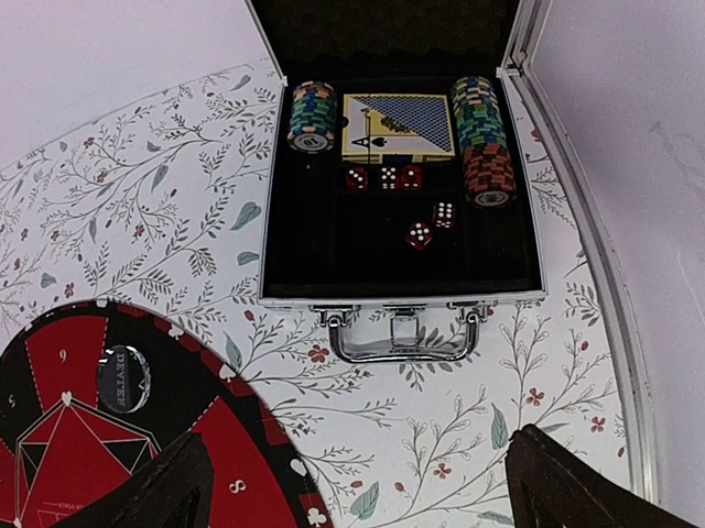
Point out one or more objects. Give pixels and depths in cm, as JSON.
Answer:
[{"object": "open case", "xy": [402, 296], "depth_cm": 24.5}]

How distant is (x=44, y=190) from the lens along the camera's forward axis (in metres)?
0.364

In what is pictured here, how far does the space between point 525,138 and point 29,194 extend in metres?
0.598

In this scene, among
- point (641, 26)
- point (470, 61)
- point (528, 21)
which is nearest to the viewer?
point (641, 26)

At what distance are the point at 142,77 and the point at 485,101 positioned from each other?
14.59 inches

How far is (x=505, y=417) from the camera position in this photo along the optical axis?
9.55 inches

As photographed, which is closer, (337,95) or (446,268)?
(446,268)

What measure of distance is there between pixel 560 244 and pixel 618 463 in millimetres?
189

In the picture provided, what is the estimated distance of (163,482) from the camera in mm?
66

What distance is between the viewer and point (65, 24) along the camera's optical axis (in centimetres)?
24.9

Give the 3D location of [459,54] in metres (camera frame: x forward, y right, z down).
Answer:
(0.284, 0.092, -0.180)

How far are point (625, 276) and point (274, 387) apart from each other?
1.083 ft

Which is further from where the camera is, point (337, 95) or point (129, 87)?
point (129, 87)

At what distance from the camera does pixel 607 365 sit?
24.3 centimetres

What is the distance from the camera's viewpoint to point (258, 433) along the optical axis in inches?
10.05

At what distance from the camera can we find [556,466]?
0.066 m

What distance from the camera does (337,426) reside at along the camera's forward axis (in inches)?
10.01

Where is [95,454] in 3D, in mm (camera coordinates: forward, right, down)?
(258, -240, 179)
